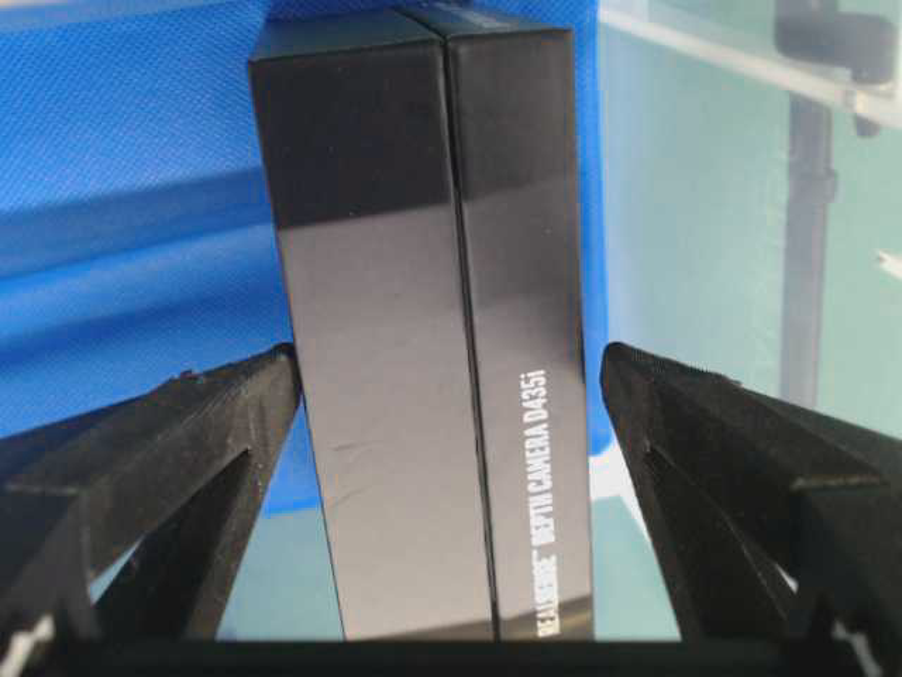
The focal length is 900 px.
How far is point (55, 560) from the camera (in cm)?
9.0
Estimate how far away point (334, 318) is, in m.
0.148
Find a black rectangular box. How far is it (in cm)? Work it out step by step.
Location: (424, 323)
Opposite edges: (293, 331), (581, 319)
Span in pixels = √((581 - 293)² + (331 - 319)²) = 288 px
Physical span ≈ 4.9 cm
Distance from the camera = focal length × physical span / span in pixels = 900 × 4.9 / 288 = 15.3 cm
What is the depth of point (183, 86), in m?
0.207
